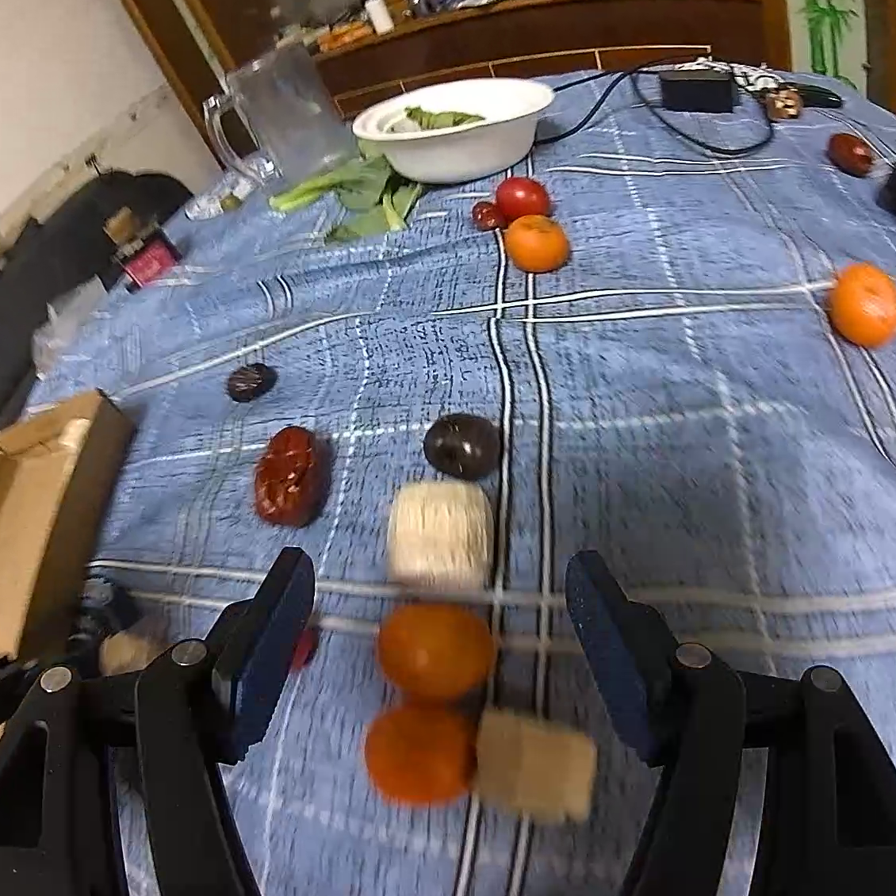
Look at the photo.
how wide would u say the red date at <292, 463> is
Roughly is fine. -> 31 mm
